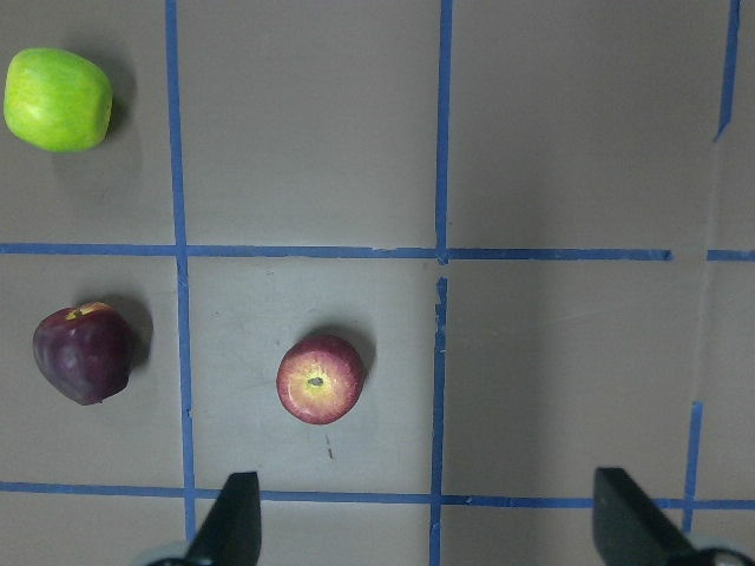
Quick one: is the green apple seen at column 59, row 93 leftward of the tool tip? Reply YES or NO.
YES
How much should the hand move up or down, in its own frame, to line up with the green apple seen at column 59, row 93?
It's 17.7cm up in the gripper's frame.
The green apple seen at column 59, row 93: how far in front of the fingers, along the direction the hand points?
Looks like 28.9cm.
